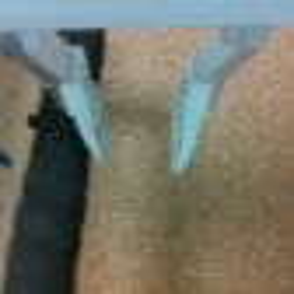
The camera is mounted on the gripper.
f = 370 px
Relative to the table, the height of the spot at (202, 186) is 0 mm.
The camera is 315 mm above the table.
